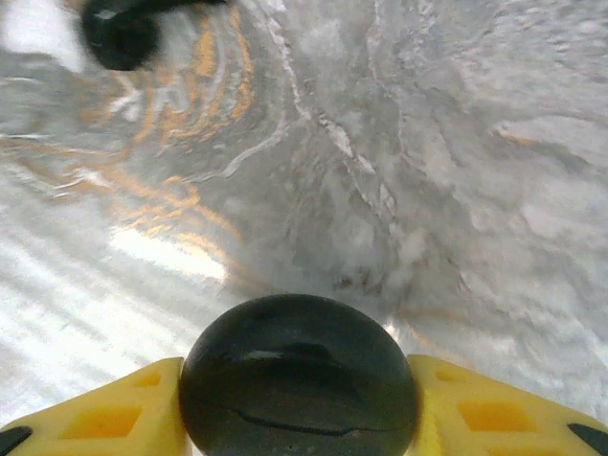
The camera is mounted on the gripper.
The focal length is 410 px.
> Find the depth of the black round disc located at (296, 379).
approximately 7.0 centimeters
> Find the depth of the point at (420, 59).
approximately 8.7 centimeters
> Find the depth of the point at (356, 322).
approximately 7.6 centimeters
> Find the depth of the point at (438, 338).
approximately 10.9 centimeters
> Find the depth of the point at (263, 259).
approximately 10.8 centimeters
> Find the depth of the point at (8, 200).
approximately 11.3 centimeters
